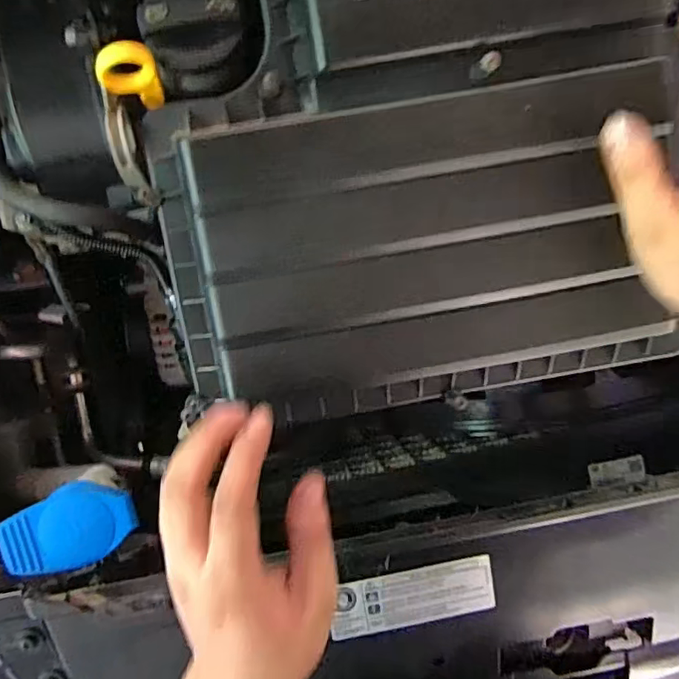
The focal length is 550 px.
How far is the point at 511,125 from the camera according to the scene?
13.21 inches

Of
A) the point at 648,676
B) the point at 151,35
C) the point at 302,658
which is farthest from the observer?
the point at 648,676

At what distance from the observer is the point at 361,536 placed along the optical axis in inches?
17.61

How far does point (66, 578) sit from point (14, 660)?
0.221 feet

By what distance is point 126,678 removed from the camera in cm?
46.6

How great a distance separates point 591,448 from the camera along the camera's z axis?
0.572 meters

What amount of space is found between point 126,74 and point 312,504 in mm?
270

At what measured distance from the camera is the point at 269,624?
0.890ft

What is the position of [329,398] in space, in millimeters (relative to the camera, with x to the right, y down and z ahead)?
(-7, 40, 381)

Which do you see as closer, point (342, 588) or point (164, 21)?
point (164, 21)

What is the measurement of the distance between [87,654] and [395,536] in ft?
0.879

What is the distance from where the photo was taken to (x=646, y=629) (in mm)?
509

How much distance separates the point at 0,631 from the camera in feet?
1.397

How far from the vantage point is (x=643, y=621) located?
0.507m

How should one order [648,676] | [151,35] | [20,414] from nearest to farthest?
1. [151,35]
2. [648,676]
3. [20,414]

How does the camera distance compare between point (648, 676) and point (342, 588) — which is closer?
point (342, 588)

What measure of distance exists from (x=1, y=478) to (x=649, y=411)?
2.233ft

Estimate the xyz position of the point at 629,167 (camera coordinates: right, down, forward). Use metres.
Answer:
(0.154, -0.092, 0.304)

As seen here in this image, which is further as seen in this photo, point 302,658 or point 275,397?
point 275,397

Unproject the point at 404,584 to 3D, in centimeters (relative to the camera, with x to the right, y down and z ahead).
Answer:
(4.9, 18.9, 44.4)

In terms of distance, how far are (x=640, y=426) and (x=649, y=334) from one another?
206 mm

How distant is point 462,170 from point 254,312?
0.524ft

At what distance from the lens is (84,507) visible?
42.9cm
